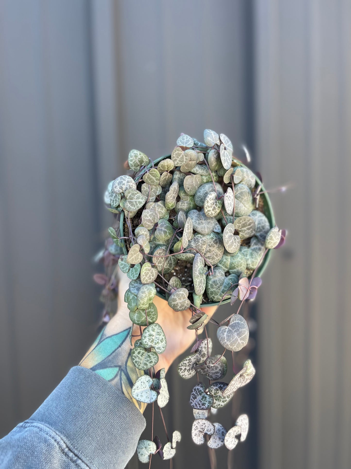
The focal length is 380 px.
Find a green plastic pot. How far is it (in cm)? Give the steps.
Pixel: (267, 214)
Endpoints: (122, 211), (272, 226)
Size in the image = sqrt((272 - 122)^2 + (226 - 211)^2) = 151 px
Physical size ≈ 11.5 cm
Depth = focal length * physical size / size in the image = 380 * 11.5 / 151 = 28.9 cm
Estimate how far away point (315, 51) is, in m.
0.42
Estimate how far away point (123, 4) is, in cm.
42.4
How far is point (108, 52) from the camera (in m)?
0.42
